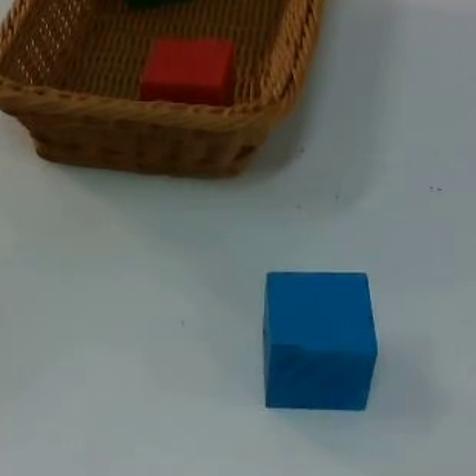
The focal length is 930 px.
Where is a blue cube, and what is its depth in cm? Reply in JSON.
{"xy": [320, 337], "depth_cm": 43.4}
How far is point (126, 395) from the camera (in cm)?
48.0
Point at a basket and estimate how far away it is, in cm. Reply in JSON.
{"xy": [65, 57], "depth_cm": 64.9}
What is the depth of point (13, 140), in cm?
62.3
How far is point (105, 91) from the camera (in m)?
0.633
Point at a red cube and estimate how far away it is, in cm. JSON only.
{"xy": [188, 69], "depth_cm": 55.0}
